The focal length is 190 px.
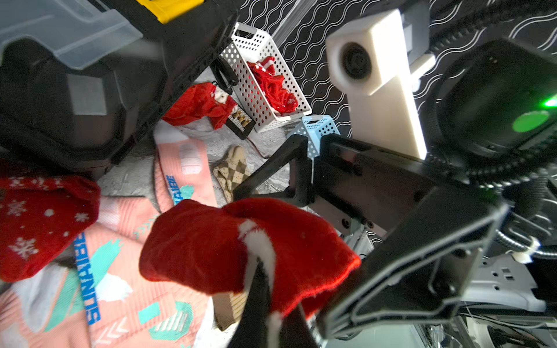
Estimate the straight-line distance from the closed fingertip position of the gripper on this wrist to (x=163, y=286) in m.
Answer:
0.232

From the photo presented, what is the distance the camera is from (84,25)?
164 mm

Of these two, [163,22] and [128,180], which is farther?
[128,180]

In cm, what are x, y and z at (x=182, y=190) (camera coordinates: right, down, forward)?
(-14.9, 3.9, 31.7)

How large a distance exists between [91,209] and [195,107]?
24.7 cm

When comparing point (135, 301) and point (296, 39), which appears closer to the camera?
point (135, 301)

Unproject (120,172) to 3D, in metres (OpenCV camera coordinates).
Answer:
(-0.234, 0.012, 0.297)

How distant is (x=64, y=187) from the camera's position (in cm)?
20.9

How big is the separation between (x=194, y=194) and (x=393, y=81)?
0.313 metres

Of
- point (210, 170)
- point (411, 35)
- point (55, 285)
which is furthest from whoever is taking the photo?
point (210, 170)

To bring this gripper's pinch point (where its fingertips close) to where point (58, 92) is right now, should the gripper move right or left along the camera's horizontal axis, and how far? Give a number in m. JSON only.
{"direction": "left", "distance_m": 0.161}

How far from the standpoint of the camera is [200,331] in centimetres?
26.1

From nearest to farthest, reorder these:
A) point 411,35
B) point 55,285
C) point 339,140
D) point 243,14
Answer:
point 411,35, point 339,140, point 55,285, point 243,14

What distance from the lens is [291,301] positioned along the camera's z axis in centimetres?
6.2

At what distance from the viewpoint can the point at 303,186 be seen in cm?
17.3

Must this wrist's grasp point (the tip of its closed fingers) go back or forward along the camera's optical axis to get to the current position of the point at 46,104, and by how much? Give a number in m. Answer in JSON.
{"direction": "forward", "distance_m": 0.053}

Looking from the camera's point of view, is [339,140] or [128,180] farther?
[128,180]

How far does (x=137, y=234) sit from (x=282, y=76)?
1.653ft

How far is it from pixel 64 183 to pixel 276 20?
2.576 feet

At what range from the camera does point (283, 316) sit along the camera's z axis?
0.059 meters

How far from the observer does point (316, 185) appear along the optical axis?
17.9 centimetres

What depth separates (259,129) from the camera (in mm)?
527

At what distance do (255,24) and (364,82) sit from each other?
77.1 cm

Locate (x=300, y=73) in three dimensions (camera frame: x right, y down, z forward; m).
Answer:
(0.105, -0.341, 0.780)

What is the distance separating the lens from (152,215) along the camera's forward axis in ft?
0.974

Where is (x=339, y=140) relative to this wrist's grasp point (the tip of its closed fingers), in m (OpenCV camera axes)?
(0.052, -0.069, 0.060)

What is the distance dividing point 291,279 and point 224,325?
31.0 cm
